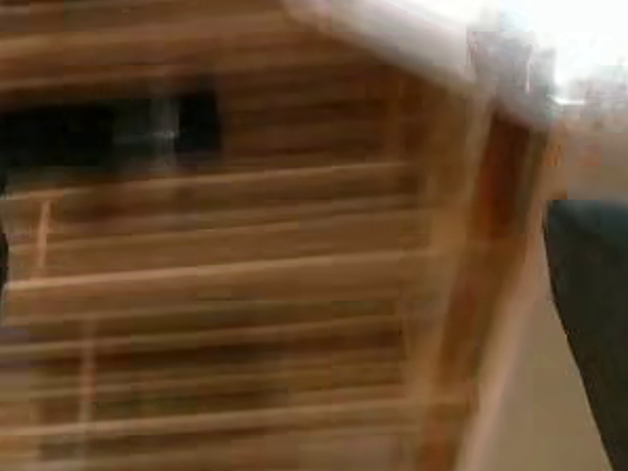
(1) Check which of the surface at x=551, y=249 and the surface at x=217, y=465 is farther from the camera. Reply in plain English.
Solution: In this photo, of the surface at x=551, y=249 and the surface at x=217, y=465, the more distant one is the surface at x=217, y=465.
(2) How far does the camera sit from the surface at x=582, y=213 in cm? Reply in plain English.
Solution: The z-distance from the camera to the surface at x=582, y=213 is 9.9 centimeters.
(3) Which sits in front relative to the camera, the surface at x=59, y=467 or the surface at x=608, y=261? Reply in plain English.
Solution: In the depth comparison of the surface at x=59, y=467 and the surface at x=608, y=261, the closer one is the surface at x=608, y=261.
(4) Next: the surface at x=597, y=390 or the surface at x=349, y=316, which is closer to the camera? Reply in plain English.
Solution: Of the surface at x=597, y=390 and the surface at x=349, y=316, the lower depth value goes to the surface at x=597, y=390.
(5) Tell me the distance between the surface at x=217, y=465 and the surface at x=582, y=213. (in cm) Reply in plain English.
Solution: The straight-line distance between the surface at x=217, y=465 and the surface at x=582, y=213 is 85.5 centimeters.
